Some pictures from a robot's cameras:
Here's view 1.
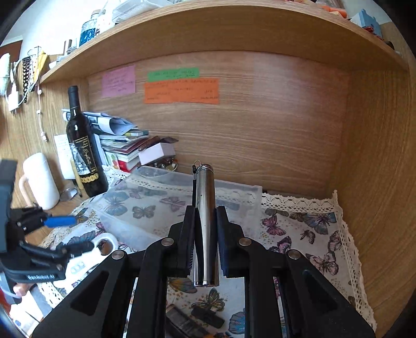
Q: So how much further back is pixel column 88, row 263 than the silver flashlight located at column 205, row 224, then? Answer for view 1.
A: Around 73 millimetres.
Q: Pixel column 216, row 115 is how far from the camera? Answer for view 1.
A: Around 368 millimetres.
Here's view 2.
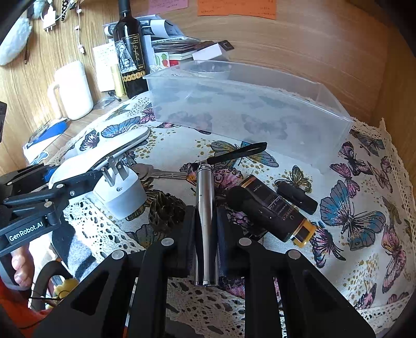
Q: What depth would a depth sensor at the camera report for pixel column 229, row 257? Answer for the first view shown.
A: Around 71 millimetres.
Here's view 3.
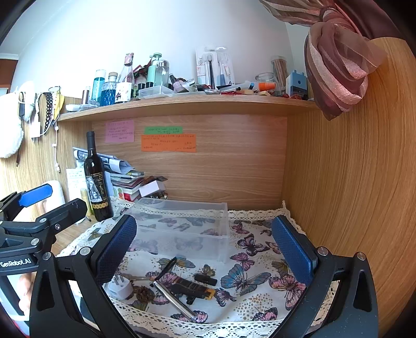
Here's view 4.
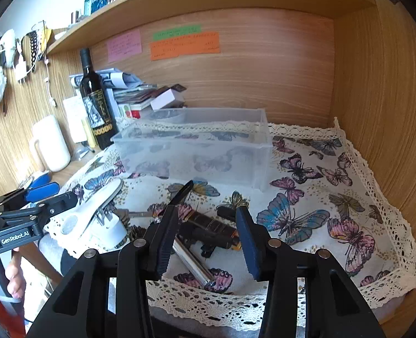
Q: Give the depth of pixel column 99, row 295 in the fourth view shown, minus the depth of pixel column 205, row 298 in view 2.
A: -36 millimetres.
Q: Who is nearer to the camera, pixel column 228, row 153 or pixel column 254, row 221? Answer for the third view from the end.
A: Pixel column 254, row 221.
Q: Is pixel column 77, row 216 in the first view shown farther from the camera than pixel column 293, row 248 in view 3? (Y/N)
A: Y.
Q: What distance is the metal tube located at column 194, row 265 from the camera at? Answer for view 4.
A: Around 149 millimetres.
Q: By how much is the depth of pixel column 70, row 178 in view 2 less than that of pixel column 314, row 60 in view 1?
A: 119 millimetres.
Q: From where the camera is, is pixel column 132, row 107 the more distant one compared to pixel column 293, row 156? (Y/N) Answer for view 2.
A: Y.
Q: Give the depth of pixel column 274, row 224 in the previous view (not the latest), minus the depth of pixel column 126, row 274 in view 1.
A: 44 millimetres.
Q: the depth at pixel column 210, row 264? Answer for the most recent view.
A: Around 159 millimetres.
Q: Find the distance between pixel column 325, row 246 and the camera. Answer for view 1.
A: Around 219 millimetres.
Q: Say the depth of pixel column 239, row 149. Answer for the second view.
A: Around 183 millimetres.
